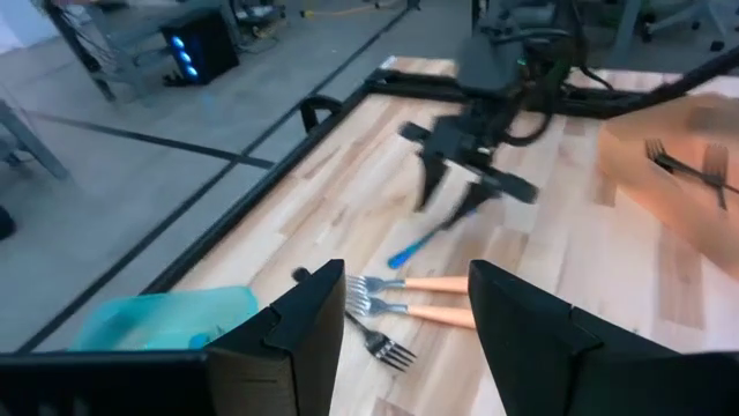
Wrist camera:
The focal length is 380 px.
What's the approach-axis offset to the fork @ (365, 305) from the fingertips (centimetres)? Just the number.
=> 27.9
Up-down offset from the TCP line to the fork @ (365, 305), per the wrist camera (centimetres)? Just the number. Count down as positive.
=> 19.8
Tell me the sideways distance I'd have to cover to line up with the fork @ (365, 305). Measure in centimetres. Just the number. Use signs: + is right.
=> -2.0
